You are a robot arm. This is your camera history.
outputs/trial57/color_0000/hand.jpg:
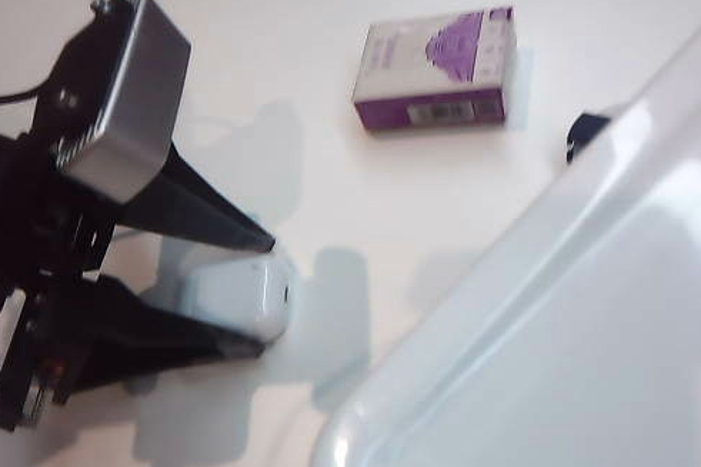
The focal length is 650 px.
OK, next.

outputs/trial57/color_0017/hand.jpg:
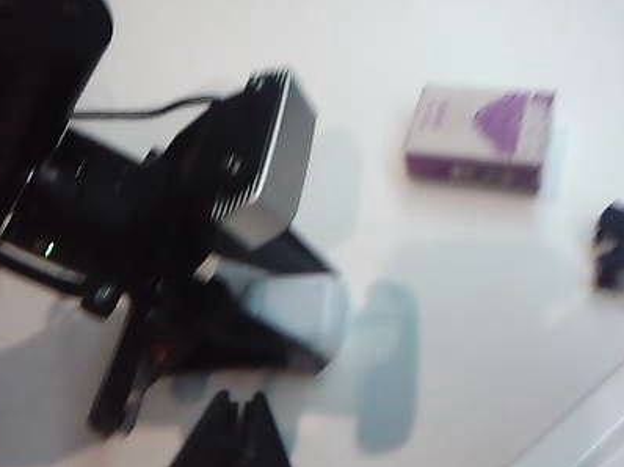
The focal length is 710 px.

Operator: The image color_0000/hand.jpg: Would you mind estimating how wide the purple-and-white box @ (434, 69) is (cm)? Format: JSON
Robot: {"value_cm": 7.6}
